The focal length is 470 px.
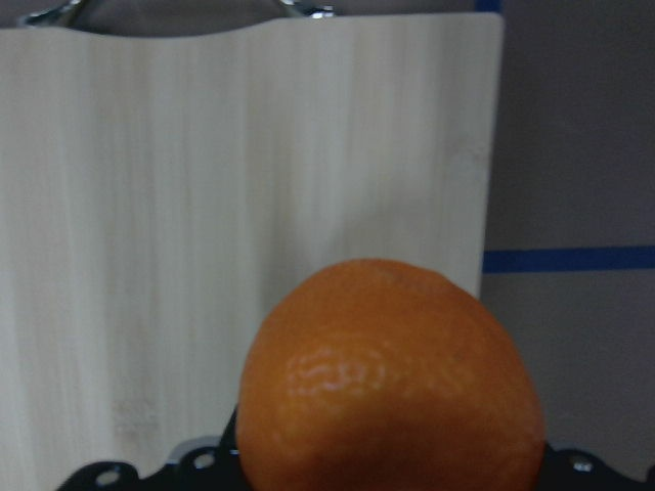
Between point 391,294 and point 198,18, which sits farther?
point 198,18

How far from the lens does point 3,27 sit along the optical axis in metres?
0.191

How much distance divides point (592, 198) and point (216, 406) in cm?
18.5

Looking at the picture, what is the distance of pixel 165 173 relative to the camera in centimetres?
19.0

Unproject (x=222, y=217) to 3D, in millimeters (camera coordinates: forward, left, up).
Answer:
(192, 44, 11)

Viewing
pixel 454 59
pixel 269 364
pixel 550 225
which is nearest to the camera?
pixel 269 364

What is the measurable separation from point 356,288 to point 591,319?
5.79 inches

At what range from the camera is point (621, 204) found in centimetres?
20.1

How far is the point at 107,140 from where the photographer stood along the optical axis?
188mm

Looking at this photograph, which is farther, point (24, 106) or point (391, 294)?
point (24, 106)

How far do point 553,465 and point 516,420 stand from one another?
1.9cm

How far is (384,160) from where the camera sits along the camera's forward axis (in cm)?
18.5

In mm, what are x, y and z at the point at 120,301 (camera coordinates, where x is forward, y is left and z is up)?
(200, 90, -24)

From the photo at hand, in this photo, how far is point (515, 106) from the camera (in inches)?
7.61

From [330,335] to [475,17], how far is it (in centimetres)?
14.1

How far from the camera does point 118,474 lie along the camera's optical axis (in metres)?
0.104

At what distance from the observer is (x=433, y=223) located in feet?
0.621

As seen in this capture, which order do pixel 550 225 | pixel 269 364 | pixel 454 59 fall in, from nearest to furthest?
pixel 269 364 < pixel 454 59 < pixel 550 225

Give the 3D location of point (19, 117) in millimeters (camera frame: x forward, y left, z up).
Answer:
(188, 124, 51)

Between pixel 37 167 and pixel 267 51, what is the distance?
0.104 meters

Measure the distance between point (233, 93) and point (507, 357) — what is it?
0.137 m

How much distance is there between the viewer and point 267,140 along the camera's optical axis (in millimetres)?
185
